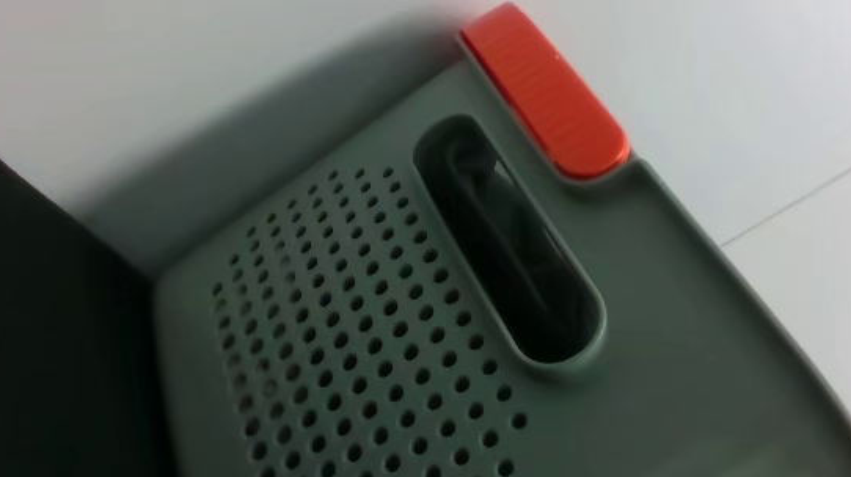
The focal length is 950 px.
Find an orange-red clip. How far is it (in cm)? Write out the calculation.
Position in the image: (545, 88)
Edges: (519, 113), (575, 70)
Size in the image = sqrt((575 - 519)^2 + (113 - 70)^2) = 71 px
True size ≈ 2.4 cm
Distance = focal length * true size / size in the image = 950 * 2.4 / 71 = 32.1 cm
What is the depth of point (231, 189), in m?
0.416
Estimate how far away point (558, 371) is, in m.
0.271
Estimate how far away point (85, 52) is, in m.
0.351
